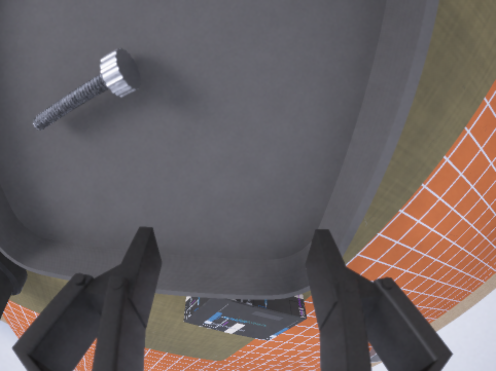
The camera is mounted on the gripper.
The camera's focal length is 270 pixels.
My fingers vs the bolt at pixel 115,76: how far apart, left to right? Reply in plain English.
From here, 4.4 centimeters left.
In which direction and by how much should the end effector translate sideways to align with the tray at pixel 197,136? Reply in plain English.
It comes to 1.8 centimeters left.
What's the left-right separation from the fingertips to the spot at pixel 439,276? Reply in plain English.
Something like 22.0 centimeters right.
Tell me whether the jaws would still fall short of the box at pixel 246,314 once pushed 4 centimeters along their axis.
No.
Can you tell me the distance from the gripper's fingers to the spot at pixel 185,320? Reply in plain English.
The fingertips are 11.9 centimeters from the spot at pixel 185,320.
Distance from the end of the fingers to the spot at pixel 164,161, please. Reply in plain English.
About 5.6 centimeters.
